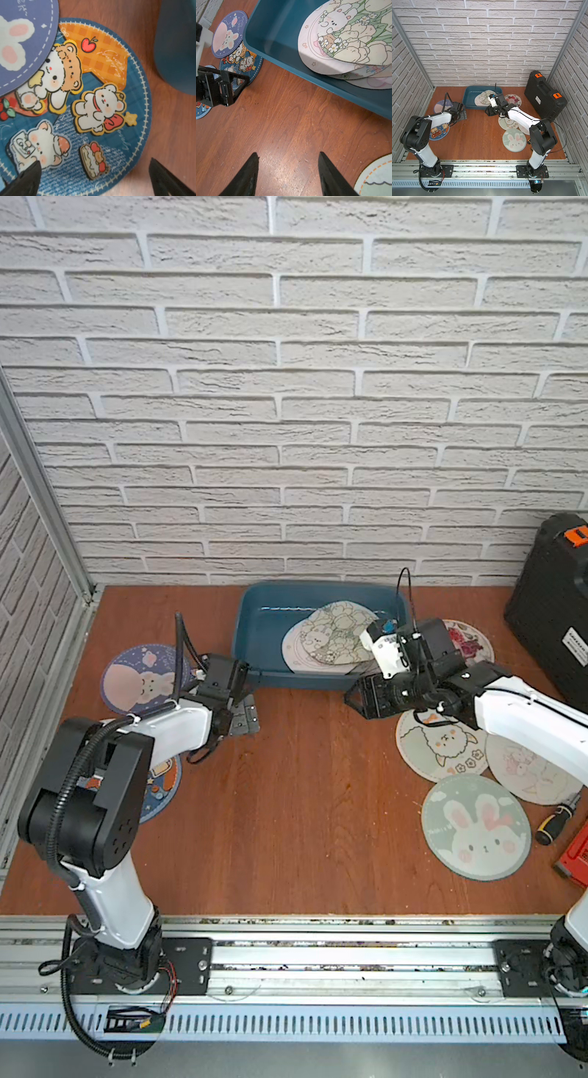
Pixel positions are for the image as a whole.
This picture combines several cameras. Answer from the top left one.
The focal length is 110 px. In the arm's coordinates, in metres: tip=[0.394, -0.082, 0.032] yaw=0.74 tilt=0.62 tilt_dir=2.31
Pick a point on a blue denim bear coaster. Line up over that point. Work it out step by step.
Blue denim bear coaster: pixel (66, 105)
Where the gripper would land: (96, 156)
Offset right in the image ≈ -0.032 m
Offset up in the image ≈ 0.048 m
Image right, in the arm's axes = (cos(yaw), sin(yaw)) = (cos(0.74), sin(0.74)) = (0.738, 0.674)
Image up, in the arm's axes = (-sin(yaw), cos(yaw)) = (-0.674, 0.738)
Move = offset right × image right + offset up × image up = -0.032 × (0.738, 0.674) + 0.048 × (-0.674, 0.738) = (-0.056, 0.014) m
New position = tip + move = (0.394, -0.082) + (-0.056, 0.014) = (0.338, -0.068) m
Length of the move = √((-0.056)² + 0.014²) = 0.058 m
Lined up before moving (within 0.02 m)? 0.058 ≥ 0.02, so no
